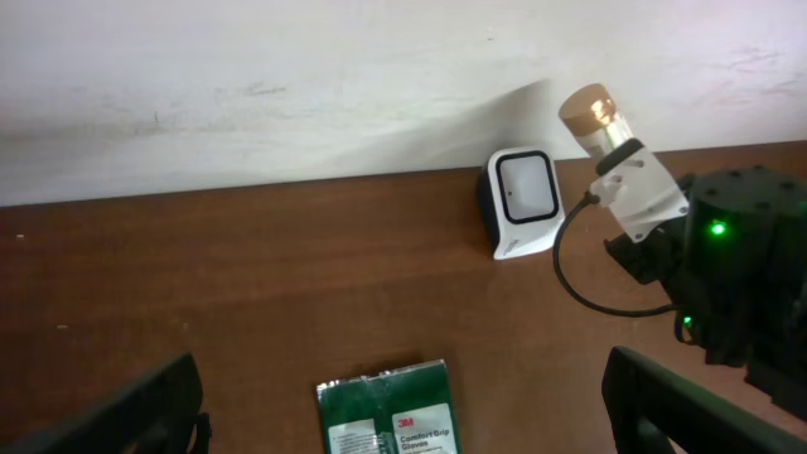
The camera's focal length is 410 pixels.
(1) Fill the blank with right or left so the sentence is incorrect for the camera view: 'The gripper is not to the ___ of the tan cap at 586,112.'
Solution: Left
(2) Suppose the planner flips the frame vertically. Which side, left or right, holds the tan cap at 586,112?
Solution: Right
